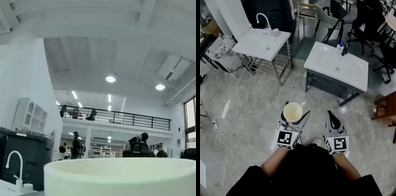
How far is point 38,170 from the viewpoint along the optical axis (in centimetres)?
112.0

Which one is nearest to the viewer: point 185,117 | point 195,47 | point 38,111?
point 195,47

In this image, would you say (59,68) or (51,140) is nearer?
(51,140)

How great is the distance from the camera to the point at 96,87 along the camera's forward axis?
758.2 centimetres

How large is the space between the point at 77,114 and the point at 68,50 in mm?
3717

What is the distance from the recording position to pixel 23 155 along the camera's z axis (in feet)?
3.741

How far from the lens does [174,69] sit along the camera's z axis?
4.666m

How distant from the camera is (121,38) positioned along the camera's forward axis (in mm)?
1513

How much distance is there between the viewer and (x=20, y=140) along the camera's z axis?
1211 millimetres

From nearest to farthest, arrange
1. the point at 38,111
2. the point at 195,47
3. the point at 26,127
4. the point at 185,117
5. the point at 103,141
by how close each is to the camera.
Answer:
the point at 195,47, the point at 26,127, the point at 38,111, the point at 185,117, the point at 103,141

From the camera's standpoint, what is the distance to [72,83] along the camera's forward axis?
25.344 ft

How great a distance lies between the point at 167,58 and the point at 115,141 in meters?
5.535

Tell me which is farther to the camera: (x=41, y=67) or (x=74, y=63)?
(x=74, y=63)

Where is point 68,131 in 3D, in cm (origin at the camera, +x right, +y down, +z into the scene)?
(-192.7, 202.8, 702.5)

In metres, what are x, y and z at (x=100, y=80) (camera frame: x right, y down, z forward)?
(0.156, -1.085, 7.524)

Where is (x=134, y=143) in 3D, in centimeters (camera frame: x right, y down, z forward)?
(53.3, 66.8, 156.3)

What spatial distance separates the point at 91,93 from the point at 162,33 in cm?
681.7

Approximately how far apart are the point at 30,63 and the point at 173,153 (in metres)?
7.281

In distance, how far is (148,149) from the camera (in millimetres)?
1413

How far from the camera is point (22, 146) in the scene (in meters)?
1.182

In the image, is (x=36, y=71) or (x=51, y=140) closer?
(x=51, y=140)

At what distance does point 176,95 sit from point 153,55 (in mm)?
2512

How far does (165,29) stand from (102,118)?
629.8 cm
